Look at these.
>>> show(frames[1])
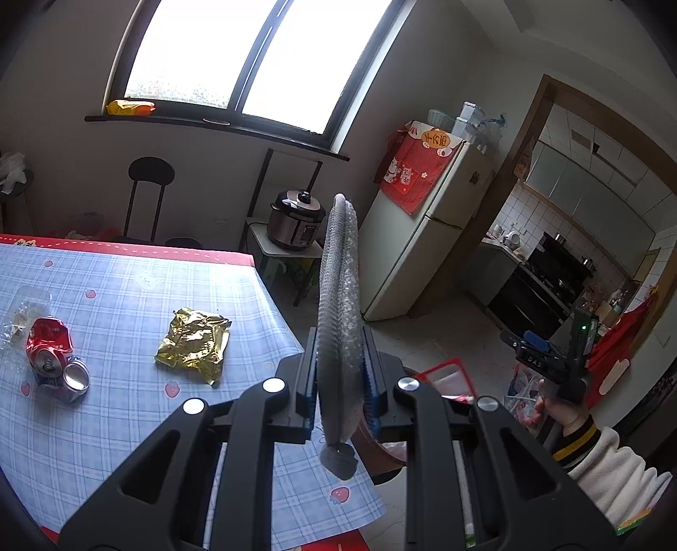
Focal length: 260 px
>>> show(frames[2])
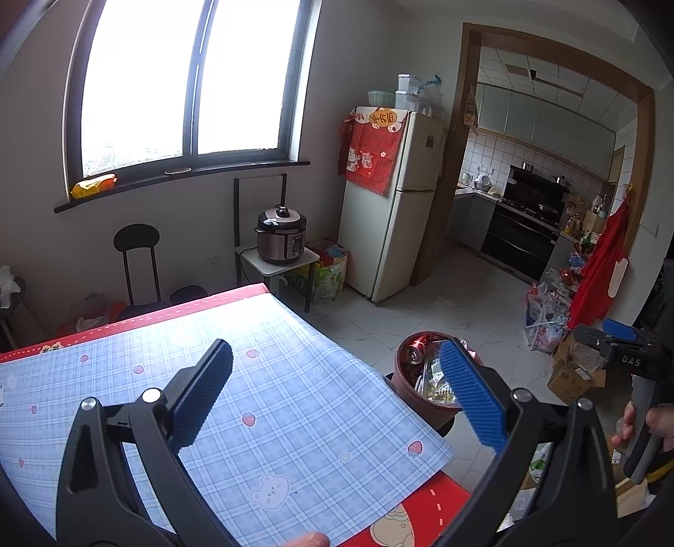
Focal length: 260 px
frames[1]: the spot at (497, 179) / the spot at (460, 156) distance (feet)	1.8
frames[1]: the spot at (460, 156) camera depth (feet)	4.0
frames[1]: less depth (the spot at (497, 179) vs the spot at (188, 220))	spot at (188, 220)
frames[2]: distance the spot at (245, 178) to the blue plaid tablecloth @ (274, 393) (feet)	4.2
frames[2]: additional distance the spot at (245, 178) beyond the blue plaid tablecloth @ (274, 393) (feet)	3.1
